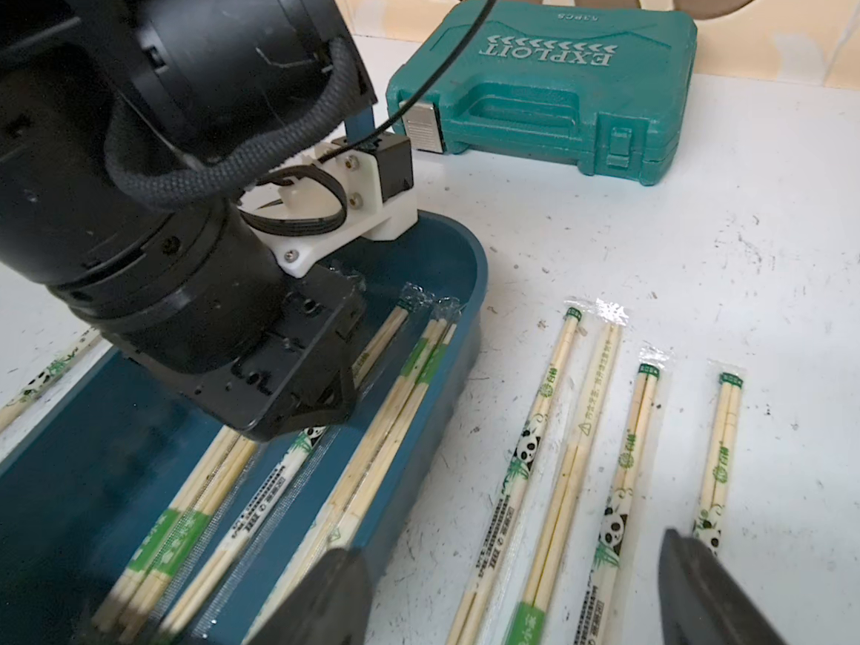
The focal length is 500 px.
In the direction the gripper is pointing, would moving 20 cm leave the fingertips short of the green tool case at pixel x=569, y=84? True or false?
True
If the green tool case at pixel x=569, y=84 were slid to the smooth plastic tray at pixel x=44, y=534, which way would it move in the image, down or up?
Down
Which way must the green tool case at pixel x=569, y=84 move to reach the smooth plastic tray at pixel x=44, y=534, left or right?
Left
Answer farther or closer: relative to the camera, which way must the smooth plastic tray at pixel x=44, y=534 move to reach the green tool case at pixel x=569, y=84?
Farther
